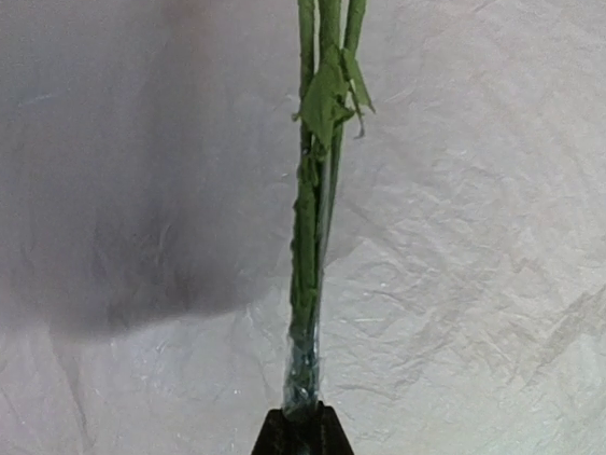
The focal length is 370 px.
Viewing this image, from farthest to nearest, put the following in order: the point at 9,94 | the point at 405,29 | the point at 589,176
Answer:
1. the point at 589,176
2. the point at 405,29
3. the point at 9,94

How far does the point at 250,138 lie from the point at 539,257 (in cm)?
14.4

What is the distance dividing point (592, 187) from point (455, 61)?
106 millimetres

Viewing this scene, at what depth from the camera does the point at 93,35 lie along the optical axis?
0.103 metres

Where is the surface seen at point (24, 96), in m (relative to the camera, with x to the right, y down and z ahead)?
(-0.101, -0.048, 0.101)

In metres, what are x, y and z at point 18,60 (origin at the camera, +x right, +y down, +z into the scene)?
(-0.105, -0.062, 0.098)

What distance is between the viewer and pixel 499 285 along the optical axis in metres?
0.152

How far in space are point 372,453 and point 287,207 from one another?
0.414ft

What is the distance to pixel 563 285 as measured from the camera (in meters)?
0.159

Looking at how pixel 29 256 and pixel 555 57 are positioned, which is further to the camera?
pixel 555 57

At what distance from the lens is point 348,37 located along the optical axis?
0.413 feet

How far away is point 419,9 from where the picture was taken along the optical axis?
13.0cm

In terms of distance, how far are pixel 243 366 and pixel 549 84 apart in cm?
19.1

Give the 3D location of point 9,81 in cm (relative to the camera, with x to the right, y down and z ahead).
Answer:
(-10.9, -5.4, 9.9)

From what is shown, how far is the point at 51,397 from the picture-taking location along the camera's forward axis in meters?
0.120

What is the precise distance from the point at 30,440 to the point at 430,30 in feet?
0.844

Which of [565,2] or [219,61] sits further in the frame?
[565,2]

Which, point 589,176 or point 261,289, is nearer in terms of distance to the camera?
point 261,289

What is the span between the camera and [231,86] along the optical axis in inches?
4.72

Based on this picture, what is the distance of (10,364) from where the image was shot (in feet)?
0.375

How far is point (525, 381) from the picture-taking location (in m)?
0.161

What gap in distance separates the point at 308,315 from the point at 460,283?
9.9 cm

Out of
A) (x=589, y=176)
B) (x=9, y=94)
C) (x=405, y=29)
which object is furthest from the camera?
(x=589, y=176)
